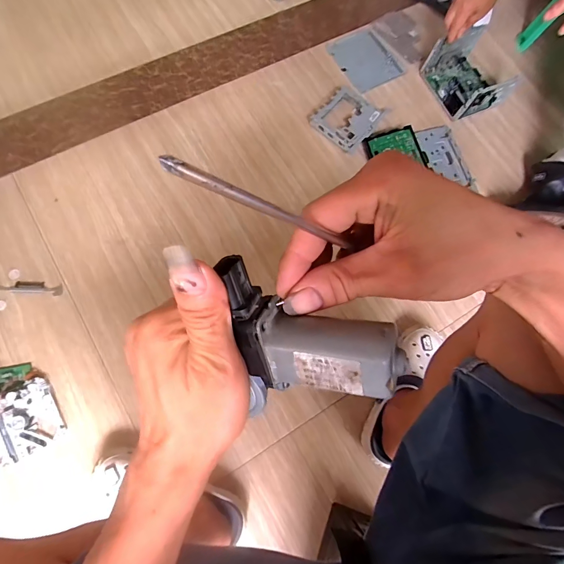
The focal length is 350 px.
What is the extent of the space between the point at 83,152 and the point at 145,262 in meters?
0.310

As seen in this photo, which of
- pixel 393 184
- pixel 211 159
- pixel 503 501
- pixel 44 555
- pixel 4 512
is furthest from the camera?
pixel 211 159

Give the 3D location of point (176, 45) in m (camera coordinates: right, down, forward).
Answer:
(-0.267, -0.597, 0.877)

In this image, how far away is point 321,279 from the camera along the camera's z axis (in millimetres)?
184

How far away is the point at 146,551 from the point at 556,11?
0.741 meters

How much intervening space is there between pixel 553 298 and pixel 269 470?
59.0 centimetres

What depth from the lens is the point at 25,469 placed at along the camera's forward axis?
609 millimetres

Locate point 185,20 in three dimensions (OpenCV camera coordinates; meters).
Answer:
(-0.246, -0.670, 0.891)

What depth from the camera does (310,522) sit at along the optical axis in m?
0.630

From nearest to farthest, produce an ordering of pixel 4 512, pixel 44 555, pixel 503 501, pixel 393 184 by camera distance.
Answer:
pixel 393 184 < pixel 44 555 < pixel 503 501 < pixel 4 512

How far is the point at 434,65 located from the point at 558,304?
2.895ft

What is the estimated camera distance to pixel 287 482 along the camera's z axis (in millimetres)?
646

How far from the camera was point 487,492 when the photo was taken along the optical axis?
0.318m

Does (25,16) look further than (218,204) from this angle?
Yes

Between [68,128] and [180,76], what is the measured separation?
0.293 meters

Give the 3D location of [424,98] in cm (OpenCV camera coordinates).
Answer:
(35.2, -45.4, 85.9)

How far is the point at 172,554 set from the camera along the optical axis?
0.632 ft

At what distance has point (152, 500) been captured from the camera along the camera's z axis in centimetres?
18.1

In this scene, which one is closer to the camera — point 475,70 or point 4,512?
point 4,512

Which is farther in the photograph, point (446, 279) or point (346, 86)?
point (346, 86)

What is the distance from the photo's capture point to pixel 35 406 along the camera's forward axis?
639mm

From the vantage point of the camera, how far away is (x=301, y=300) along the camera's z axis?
0.608 feet

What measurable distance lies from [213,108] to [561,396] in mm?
860
